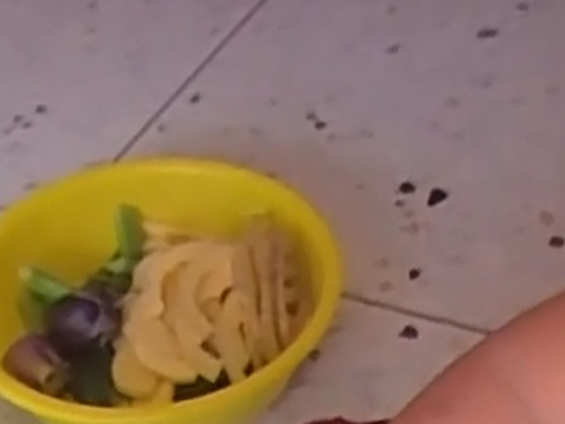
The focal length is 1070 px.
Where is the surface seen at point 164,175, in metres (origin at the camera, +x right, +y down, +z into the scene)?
(-0.128, -0.040, 1.168)

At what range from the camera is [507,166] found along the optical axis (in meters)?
1.287

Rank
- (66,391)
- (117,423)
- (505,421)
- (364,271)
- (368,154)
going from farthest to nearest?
1. (368,154)
2. (364,271)
3. (66,391)
4. (117,423)
5. (505,421)

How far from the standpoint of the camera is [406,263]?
117.9 centimetres

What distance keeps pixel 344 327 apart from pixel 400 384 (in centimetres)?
8.1

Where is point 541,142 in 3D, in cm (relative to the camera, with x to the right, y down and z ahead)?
(31.9, -8.6, 132.0)

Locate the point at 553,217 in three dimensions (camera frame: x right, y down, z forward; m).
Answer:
(0.311, 0.006, 1.228)

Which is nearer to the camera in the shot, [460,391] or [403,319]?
[460,391]

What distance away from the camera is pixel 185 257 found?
1.059 m

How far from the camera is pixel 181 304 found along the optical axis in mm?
1011

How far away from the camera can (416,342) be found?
110.4 centimetres

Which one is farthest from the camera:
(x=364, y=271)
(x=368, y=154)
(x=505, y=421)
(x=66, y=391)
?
(x=368, y=154)

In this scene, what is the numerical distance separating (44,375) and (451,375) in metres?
0.706

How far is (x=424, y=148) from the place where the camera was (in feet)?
4.297

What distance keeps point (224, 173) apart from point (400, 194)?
217 mm

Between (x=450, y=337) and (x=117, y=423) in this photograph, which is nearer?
(x=117, y=423)

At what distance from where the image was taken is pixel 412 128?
4.407 feet

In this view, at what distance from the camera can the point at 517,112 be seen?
4.478 ft

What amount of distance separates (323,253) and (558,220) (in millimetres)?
289

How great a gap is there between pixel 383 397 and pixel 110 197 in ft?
1.194

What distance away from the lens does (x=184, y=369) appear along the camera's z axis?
0.981m

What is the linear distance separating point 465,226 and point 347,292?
0.181 meters
